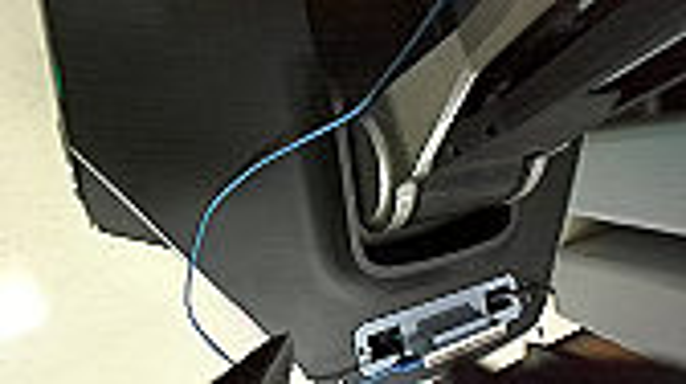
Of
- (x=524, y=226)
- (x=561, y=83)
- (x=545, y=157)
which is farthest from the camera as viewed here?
(x=524, y=226)

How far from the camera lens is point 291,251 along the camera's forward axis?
13.87 inches

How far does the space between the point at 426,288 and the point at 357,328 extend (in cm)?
8.9

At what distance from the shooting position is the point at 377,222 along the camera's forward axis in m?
0.328

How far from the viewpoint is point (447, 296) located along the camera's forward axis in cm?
41.7

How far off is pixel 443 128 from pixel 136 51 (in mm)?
271

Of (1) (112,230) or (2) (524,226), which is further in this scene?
(2) (524,226)

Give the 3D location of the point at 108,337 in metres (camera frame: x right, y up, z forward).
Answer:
(-0.372, -0.230, 0.587)

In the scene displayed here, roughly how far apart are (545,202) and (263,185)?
0.365 m

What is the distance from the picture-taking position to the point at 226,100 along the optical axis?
342 millimetres

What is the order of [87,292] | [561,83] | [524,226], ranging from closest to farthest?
[561,83] < [524,226] < [87,292]

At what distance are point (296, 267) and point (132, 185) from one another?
16.1 cm

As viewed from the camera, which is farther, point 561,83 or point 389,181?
point 389,181

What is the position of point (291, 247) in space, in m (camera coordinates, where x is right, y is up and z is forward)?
(-0.048, -0.052, 0.352)

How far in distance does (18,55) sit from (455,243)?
0.646 metres

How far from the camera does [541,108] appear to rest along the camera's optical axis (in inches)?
7.77

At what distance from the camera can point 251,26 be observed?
1.150 feet

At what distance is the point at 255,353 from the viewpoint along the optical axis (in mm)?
109

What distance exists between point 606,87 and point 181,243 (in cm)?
33.2

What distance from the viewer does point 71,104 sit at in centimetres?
30.9

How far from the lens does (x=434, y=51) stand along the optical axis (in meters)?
0.265

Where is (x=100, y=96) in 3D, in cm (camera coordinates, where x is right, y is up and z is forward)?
(-20.7, 8.2, 31.5)
